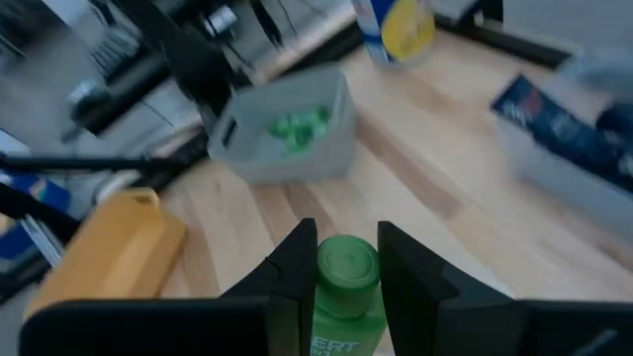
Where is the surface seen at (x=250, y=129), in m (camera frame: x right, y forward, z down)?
(-0.113, 0.537, -0.084)

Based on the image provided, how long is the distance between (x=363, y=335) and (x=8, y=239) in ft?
10.803

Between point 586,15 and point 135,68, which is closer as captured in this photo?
point 586,15

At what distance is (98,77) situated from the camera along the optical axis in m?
0.926

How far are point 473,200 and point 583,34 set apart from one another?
262 millimetres

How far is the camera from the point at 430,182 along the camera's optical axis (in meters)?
0.368

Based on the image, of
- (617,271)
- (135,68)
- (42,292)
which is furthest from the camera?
(135,68)

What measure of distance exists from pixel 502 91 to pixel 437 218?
0.138m

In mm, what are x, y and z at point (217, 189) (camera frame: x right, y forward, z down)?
(-167, 532, 16)

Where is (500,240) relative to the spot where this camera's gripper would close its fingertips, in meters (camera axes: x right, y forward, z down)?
(0.161, 0.190, 0.039)

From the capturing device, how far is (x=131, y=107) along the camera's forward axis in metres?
0.870

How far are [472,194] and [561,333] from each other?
1.088 feet

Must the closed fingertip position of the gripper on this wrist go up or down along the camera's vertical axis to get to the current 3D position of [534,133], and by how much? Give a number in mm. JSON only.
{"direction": "up", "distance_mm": 59}

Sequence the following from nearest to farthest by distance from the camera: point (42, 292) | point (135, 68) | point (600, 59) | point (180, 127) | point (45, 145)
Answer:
1. point (600, 59)
2. point (42, 292)
3. point (180, 127)
4. point (135, 68)
5. point (45, 145)

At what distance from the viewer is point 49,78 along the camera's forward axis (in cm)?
374.9

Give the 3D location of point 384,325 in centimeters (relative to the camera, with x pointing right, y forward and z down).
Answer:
(2.1, 9.9, 4.5)

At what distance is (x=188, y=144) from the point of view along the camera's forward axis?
0.612 meters

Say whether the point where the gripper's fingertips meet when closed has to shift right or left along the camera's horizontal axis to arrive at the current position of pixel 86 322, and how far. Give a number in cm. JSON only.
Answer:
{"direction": "left", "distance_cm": 3.6}

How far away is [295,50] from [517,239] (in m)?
0.570

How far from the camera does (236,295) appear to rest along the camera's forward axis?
59mm

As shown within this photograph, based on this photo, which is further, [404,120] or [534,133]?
[404,120]

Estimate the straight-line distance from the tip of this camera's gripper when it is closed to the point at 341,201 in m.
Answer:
0.299

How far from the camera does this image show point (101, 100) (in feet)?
2.750

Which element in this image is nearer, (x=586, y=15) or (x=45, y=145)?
(x=586, y=15)

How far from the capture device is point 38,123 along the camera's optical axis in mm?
3475

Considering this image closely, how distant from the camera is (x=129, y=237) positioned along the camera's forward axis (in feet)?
1.715

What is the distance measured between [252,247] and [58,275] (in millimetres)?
277
